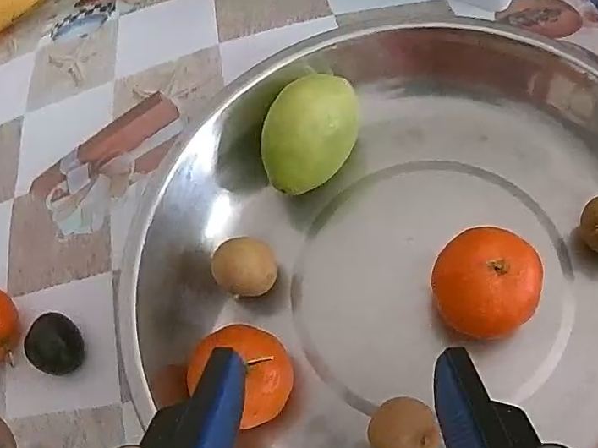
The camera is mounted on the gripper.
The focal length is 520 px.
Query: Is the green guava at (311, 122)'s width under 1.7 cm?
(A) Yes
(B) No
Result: (B)
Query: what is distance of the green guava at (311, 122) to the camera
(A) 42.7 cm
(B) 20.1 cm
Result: (B)
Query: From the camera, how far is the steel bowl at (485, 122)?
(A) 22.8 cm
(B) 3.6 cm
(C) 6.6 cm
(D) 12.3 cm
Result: (A)
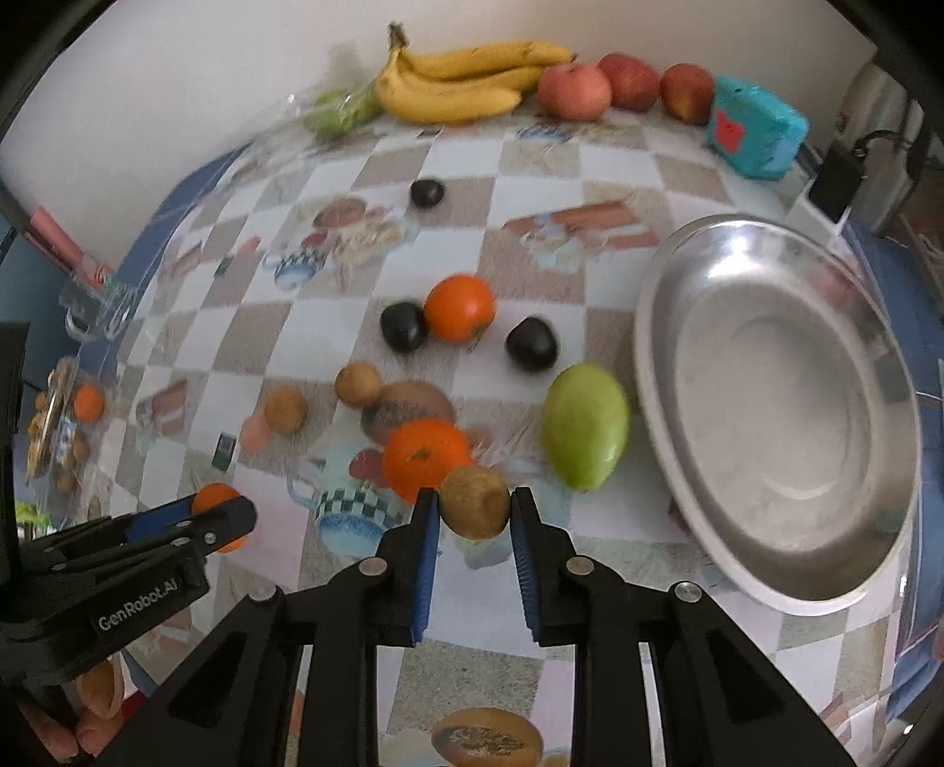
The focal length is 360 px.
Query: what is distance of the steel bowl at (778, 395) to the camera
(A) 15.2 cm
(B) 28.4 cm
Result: (A)
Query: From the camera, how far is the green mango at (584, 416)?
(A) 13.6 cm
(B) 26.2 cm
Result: (A)
